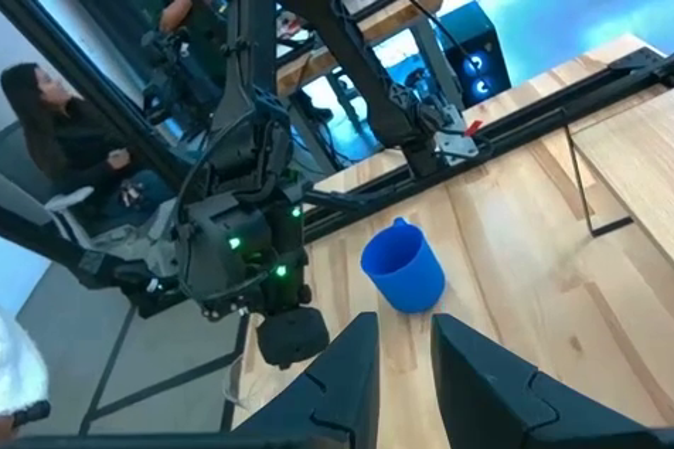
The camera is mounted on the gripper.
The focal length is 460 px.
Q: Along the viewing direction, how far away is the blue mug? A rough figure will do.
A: approx. 535 millimetres
